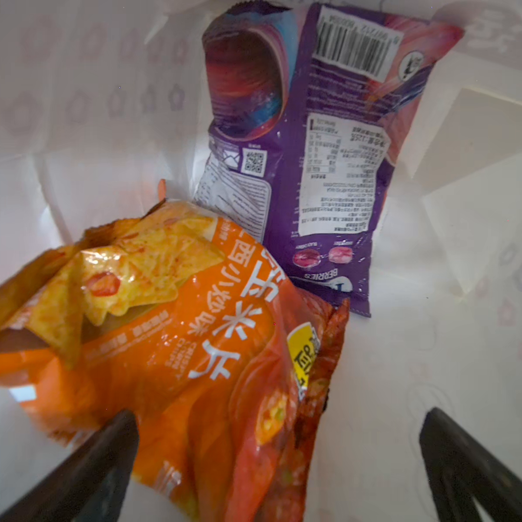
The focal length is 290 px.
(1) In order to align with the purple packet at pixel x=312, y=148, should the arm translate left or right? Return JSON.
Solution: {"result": "right"}
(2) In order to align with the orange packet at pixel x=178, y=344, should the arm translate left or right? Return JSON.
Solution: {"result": "left"}
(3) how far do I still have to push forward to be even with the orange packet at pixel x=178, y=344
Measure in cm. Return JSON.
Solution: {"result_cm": 3.3}
